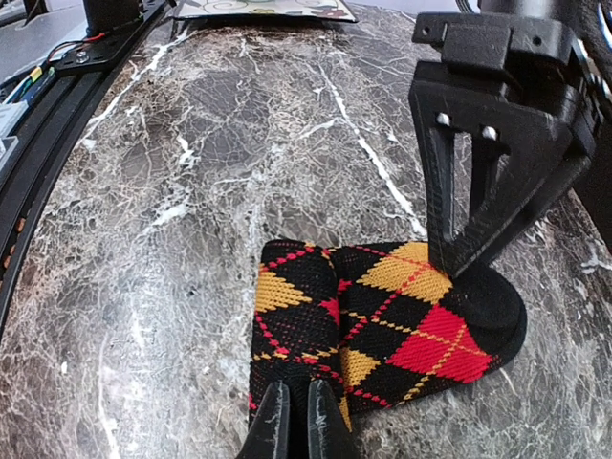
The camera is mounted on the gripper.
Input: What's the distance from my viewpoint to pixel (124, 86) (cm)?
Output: 22.6
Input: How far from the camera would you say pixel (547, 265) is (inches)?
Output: 6.5
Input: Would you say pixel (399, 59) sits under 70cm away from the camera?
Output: Yes
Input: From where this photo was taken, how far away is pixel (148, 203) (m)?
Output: 0.160
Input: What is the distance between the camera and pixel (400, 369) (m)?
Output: 0.115
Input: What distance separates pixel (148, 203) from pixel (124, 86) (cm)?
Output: 13.9
